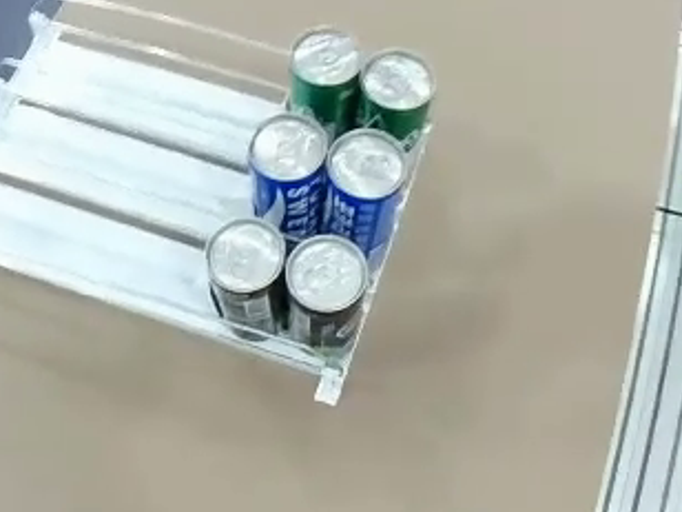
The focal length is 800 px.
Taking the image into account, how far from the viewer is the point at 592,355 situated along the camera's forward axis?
62.4 centimetres

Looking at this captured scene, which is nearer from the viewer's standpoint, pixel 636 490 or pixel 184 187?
pixel 184 187

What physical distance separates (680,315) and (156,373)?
53.4cm

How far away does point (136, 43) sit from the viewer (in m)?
0.711

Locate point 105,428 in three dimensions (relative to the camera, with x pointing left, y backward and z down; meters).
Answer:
(0.180, -0.580, 0.129)

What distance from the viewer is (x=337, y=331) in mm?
545

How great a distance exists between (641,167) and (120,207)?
0.460 m

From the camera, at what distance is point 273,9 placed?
0.733 metres

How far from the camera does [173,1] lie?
0.732 metres

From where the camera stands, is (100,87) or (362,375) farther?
(100,87)

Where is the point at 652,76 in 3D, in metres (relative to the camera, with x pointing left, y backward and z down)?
(-0.304, -0.737, -0.182)

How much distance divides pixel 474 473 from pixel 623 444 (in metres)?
0.229

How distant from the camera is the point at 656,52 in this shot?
2.459ft

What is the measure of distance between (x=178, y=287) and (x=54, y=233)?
4.64 inches

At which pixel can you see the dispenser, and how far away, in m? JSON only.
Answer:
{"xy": [107, 129], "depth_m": 0.673}

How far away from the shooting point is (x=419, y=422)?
597mm

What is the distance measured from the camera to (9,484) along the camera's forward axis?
55.9 centimetres

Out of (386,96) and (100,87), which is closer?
(386,96)
